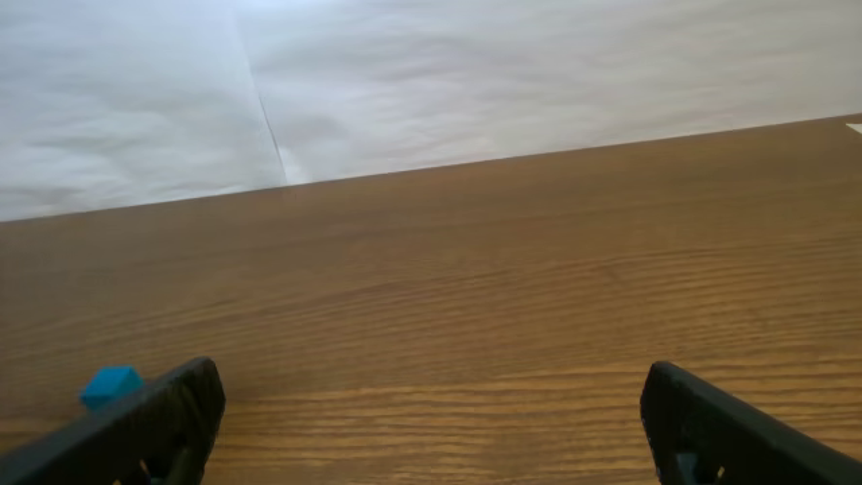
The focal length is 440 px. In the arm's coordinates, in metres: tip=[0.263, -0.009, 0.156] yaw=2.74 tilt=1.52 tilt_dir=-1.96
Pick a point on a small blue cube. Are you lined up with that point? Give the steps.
Small blue cube: at (111, 385)
Where the gripper would land if it went straight down: below the picture
Offset right in the picture ~ -0.256 m
Offset up in the picture ~ 0.144 m
Picture right, in the arm's axes = (cos(yaw), sin(yaw)) = (cos(2.74), sin(2.74)) = (-0.920, 0.391)
Picture up, in the arm's axes = (-sin(yaw), cos(yaw)) = (-0.391, -0.920)
Move = offset right * picture right + offset up * picture up = -0.256 * (-0.920, 0.391) + 0.144 * (-0.391, -0.920) = (0.179, -0.233) m
New position = tip + move = (0.263, -0.009) + (0.179, -0.233) = (0.442, -0.242) m
Distance to move = sqrt(0.179**2 + (-0.233)**2) = 0.294 m
Lined up (within 0.02 m)? 0.294 >= 0.02, so no
